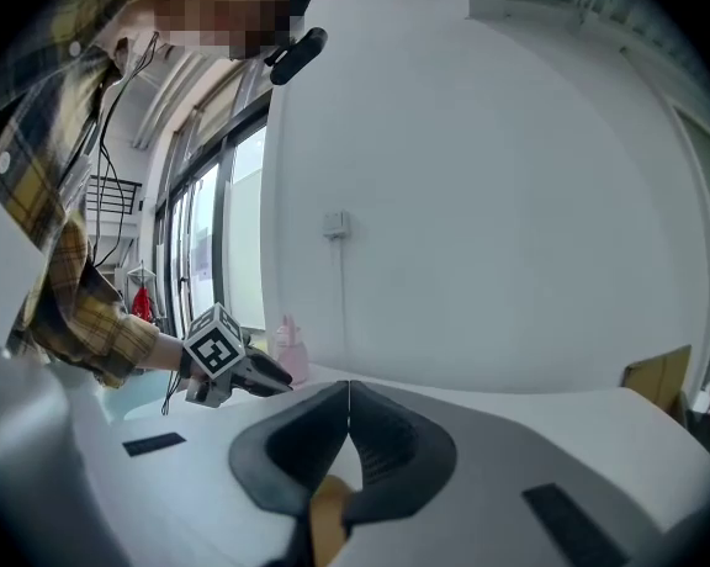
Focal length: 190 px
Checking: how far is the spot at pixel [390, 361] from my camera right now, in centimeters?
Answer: Roughly 57.2 centimeters from the viewpoint.
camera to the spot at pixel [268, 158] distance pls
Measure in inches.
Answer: Somewhere near 30.4 inches.
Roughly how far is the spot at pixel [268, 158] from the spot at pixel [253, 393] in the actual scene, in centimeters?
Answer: 98.8 centimeters
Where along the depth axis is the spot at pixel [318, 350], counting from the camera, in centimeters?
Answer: Looks like 67.9 centimeters.
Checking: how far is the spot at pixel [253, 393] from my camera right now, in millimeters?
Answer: Its depth is about 256 millimeters.
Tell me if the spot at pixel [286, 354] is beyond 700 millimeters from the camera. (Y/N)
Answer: N
